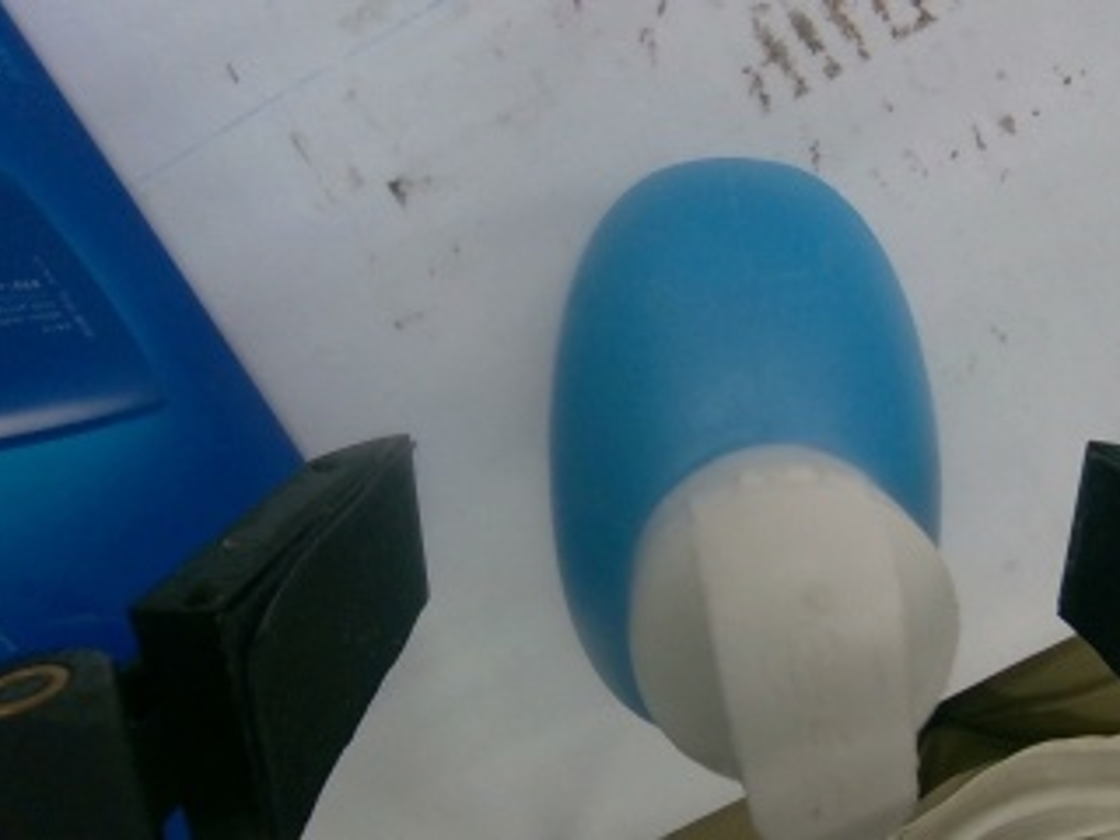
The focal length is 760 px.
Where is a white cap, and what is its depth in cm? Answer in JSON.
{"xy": [796, 610], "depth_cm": 6.6}
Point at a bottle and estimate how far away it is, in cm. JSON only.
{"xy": [743, 442], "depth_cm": 7.8}
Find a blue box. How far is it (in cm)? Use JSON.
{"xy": [106, 442], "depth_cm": 17.8}
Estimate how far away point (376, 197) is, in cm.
23.9
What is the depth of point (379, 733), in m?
0.283
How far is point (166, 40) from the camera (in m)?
0.226
